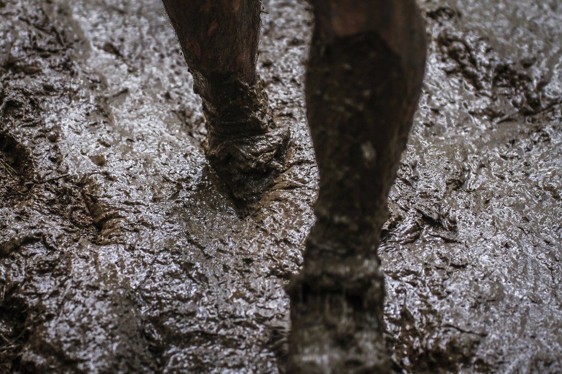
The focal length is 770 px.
In this image, the depth of the muddy shoe seen at x=241, y=133 is roughly 39 in.
The spot at pixel x=358, y=197 has a depth from the camera of 29 in.
Seen from the camera, the spot at pixel x=442, y=179 lies at a depth of 39 in.
Looking through the camera, the spot at pixel x=32, y=291 is about 34 in away.
The Euclidean distance from the spot at pixel x=128, y=25 to the muddy shoe seen at x=241, y=133 measures 14 in.
The scene depth at the spot at pixel x=128, y=25 is 48 in.
